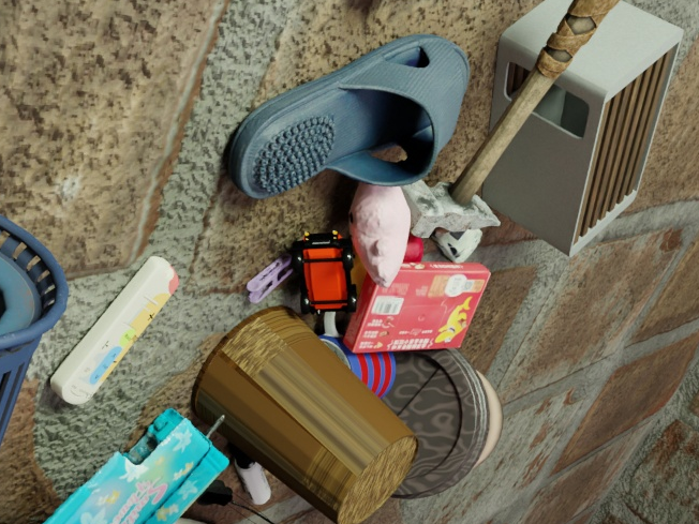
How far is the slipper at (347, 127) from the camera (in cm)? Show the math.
Edges: (232, 181), (469, 68)
Physical span across the line of sight ≈ 20.3 cm
Span in the image = sqrt((469 - 232)^2 + (181 - 68)^2) = 263 px
Focal length ≈ 980 px
Distance = focal length * physical span / span in the image = 980 * 20.3 / 263 = 75.6 cm
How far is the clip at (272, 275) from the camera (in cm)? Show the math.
Edges: (247, 297), (291, 258)
Physical span across the line of sight ≈ 5.0 cm
Span in the image = sqrt((291 - 247)^2 + (297 - 258)^2) = 59 px
Distance = focal length * physical span / span in the image = 980 * 5.0 / 59 = 83.1 cm
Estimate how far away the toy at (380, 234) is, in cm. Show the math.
Edges: (389, 186), (379, 285)
Physical span across the line of sight ≈ 8.6 cm
Span in the image = sqrt((389 - 379)^2 + (285 - 186)^2) = 100 px
Distance = focal length * physical span / span in the image = 980 * 8.6 / 100 = 84.3 cm
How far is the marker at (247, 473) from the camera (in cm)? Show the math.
Edges: (229, 442), (258, 505)
Physical span across the line of sight ≈ 7.1 cm
Span in the image = sqrt((258 - 229)^2 + (505 - 442)^2) = 69 px
Distance = focal length * physical span / span in the image = 980 * 7.1 / 69 = 100.8 cm
